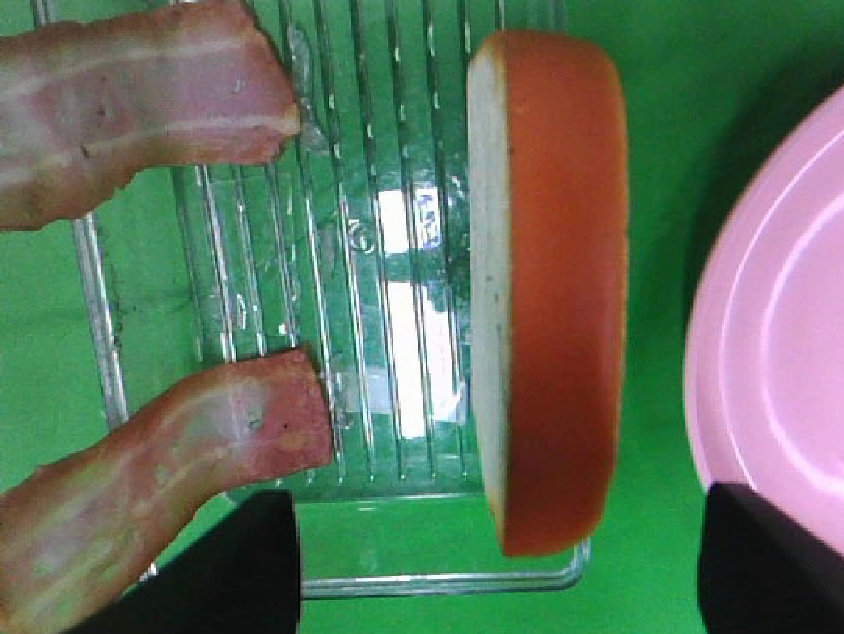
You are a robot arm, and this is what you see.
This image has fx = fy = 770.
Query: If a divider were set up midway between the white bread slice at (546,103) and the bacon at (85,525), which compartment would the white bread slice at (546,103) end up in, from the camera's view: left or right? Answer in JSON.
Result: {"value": "right"}
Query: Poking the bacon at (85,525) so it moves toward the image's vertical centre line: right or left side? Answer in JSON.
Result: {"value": "left"}
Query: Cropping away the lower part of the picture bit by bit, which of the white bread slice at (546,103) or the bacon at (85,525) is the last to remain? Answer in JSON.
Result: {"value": "the white bread slice"}
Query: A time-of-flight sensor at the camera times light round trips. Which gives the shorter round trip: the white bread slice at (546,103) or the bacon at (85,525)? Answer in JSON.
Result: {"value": "the white bread slice"}
